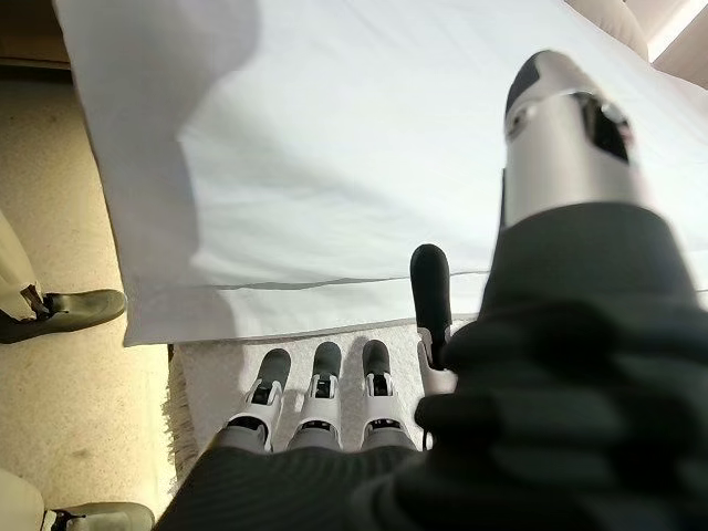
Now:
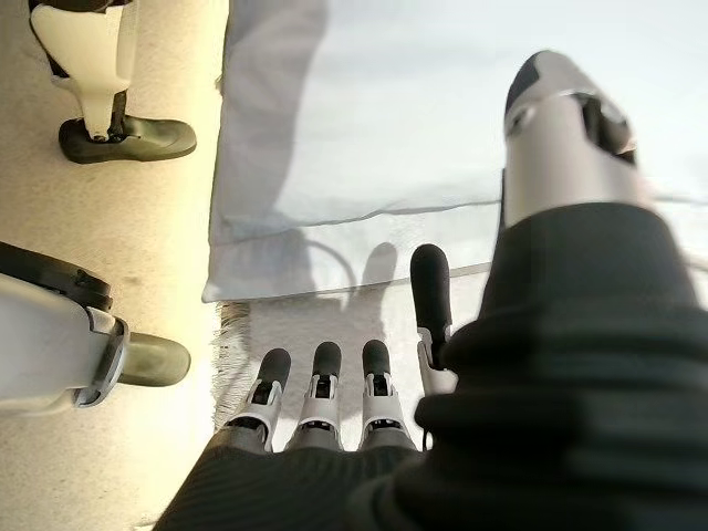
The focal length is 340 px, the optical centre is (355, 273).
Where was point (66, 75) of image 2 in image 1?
out of view
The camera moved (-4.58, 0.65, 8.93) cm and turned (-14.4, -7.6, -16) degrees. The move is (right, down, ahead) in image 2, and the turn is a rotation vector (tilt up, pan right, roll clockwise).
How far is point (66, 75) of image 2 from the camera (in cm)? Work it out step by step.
Same point in image 1: out of view, so can't triangulate
Estimated depth ≈ 41.3 cm
